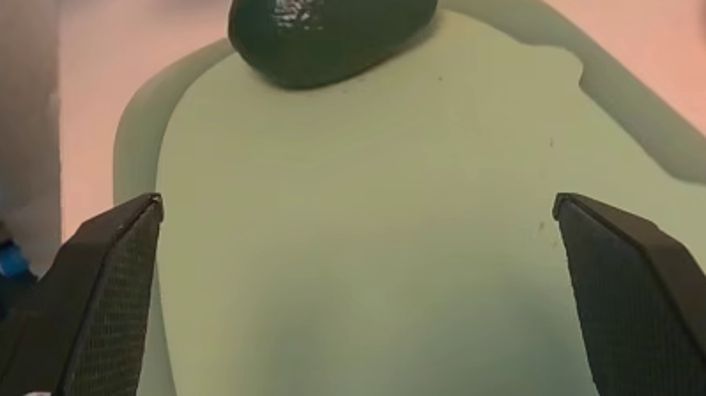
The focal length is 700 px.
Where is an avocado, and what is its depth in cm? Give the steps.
Location: (315, 23)
Edges: (230, 19), (430, 19)
Size in pixels = 430 - 230 = 200 px
Actual size ≈ 9.2 cm
Depth = focal length * actual size / size in pixels = 700 * 9.2 / 200 = 32.2 cm
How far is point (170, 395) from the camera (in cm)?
22.7
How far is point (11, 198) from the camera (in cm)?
121.6
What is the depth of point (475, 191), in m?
0.260
